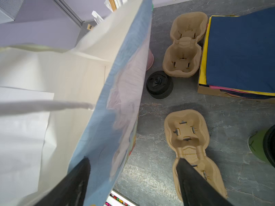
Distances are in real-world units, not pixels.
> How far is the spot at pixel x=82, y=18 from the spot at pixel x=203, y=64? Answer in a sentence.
The real-world distance between the spot at pixel x=82, y=18 and the spot at pixel x=203, y=64 is approximately 79.0 cm.
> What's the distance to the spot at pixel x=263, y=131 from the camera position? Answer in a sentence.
In this image, the depth of the spot at pixel x=263, y=131 is roughly 23.9 cm.
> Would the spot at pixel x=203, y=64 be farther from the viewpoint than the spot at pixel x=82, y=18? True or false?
False.
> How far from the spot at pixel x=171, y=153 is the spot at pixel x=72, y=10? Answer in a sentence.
The distance of the spot at pixel x=72, y=10 from the spot at pixel x=171, y=153 is about 90.2 cm.
